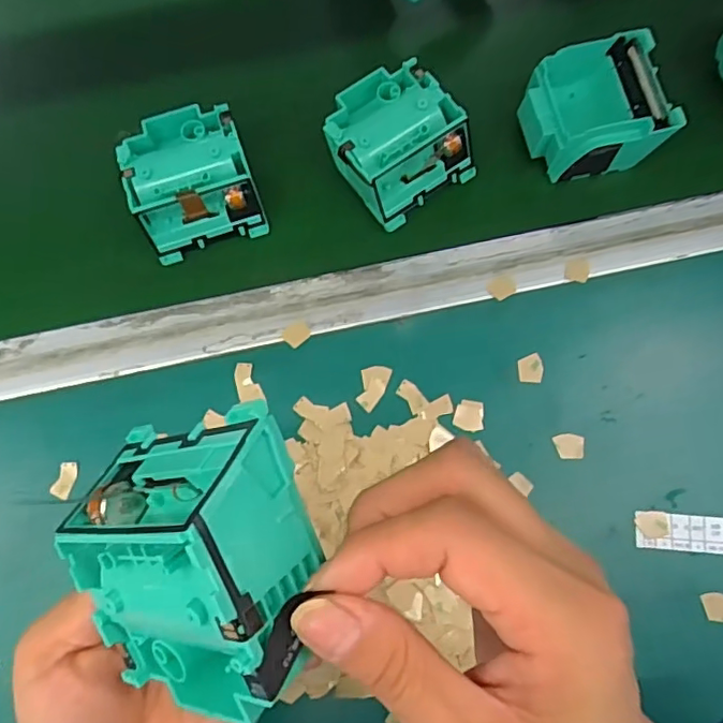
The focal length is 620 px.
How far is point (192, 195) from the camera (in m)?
0.37
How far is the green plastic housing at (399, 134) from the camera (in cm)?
38.9
